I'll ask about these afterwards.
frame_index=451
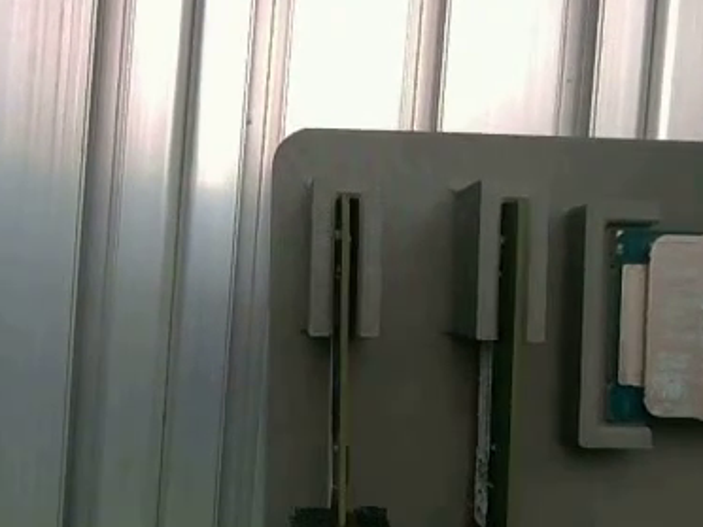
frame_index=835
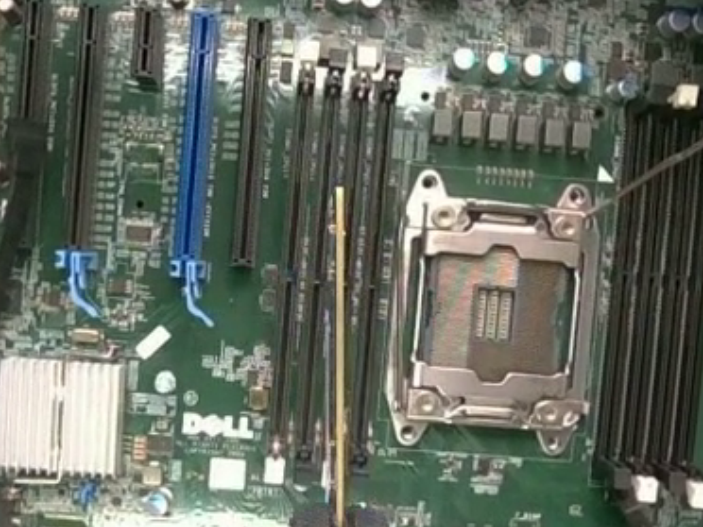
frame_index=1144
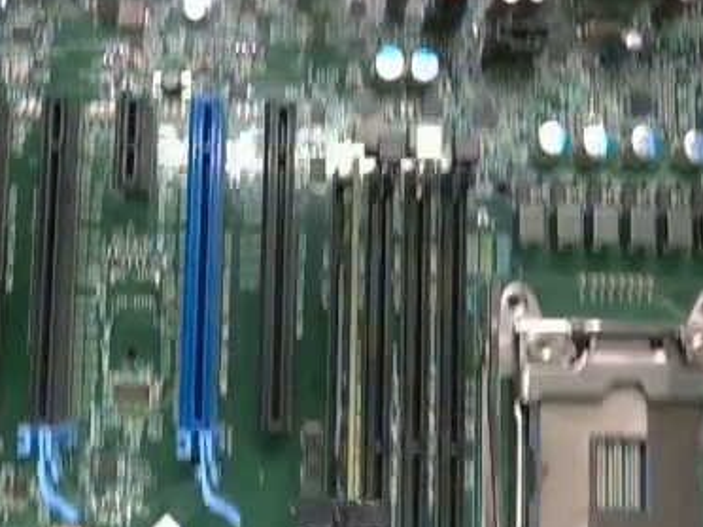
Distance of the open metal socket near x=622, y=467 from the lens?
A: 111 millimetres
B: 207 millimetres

B

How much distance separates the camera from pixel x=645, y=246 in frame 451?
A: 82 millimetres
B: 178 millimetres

B

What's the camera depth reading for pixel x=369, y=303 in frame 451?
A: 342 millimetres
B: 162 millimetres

B

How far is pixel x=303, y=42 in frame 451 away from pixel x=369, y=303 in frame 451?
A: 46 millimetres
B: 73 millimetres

B

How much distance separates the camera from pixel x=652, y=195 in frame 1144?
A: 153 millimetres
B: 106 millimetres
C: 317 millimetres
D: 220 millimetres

D

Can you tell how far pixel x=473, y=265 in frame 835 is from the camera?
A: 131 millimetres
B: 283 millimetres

B

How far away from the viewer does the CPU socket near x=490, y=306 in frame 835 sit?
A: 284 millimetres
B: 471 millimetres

A

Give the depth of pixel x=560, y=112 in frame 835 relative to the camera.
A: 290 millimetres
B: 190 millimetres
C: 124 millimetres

A

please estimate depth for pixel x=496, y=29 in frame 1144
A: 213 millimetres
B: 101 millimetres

A

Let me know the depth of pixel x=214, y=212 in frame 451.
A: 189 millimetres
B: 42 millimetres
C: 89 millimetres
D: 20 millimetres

A

